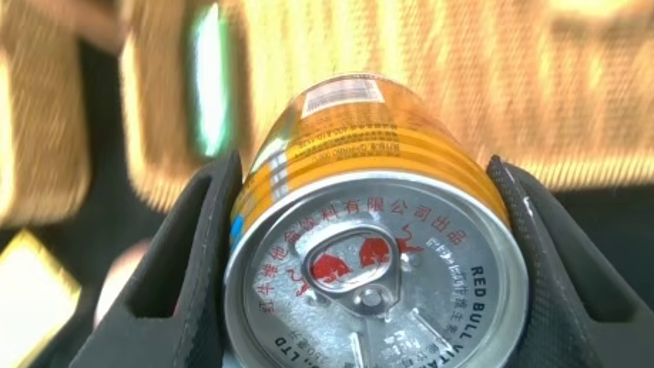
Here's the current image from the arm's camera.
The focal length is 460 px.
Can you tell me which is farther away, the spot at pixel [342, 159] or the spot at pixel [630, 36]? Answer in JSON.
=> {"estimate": "spot at pixel [630, 36]"}
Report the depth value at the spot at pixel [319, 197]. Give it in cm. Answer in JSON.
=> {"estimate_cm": 9.6}
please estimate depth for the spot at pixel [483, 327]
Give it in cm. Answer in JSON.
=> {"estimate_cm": 10.3}
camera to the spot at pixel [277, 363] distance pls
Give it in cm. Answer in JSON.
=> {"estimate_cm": 10.6}
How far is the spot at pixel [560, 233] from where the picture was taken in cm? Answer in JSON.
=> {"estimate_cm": 10.4}
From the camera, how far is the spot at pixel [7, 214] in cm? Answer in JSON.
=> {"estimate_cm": 26.0}
